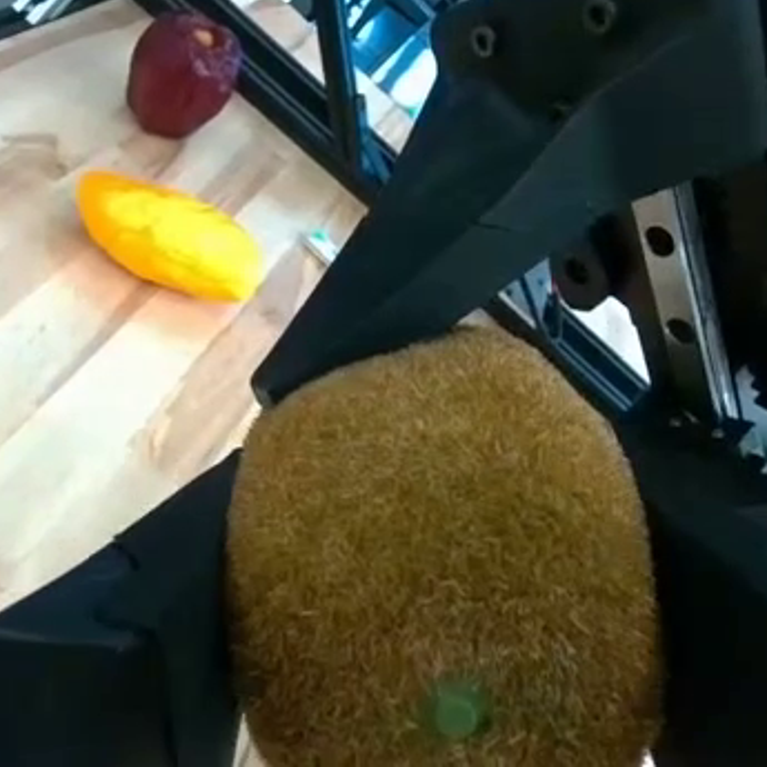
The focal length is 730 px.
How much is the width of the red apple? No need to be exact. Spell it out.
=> three inches
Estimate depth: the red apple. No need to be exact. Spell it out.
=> eighteen inches
